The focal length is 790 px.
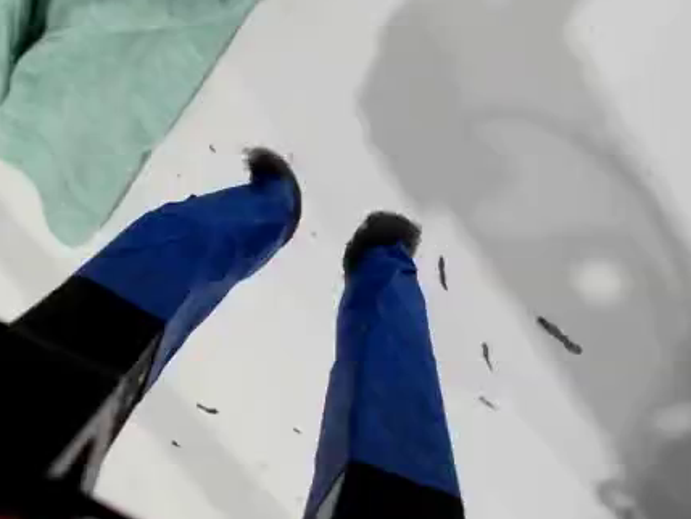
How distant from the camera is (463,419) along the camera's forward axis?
0.251 meters

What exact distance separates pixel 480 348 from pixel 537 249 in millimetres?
39

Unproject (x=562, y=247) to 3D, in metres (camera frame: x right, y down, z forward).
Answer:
(0.058, -0.003, 0.212)

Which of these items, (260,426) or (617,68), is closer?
(617,68)

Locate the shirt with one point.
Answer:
(86, 36)

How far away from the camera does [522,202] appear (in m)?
0.214

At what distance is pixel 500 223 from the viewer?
22.0 centimetres

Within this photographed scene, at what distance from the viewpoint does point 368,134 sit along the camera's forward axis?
9.16 inches

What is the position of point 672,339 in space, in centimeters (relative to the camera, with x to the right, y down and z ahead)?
(8.5, 2.1, 20.5)

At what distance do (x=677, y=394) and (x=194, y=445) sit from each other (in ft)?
0.660

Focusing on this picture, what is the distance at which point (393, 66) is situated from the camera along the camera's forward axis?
0.726 feet

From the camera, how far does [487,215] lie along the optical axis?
0.725 feet

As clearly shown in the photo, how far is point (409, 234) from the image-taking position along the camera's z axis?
23.5cm

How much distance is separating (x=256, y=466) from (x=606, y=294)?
16.6cm

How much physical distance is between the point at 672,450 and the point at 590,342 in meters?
0.038

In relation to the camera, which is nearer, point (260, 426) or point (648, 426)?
point (648, 426)

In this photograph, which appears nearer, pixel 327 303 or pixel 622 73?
pixel 622 73

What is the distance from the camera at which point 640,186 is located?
19.6 centimetres
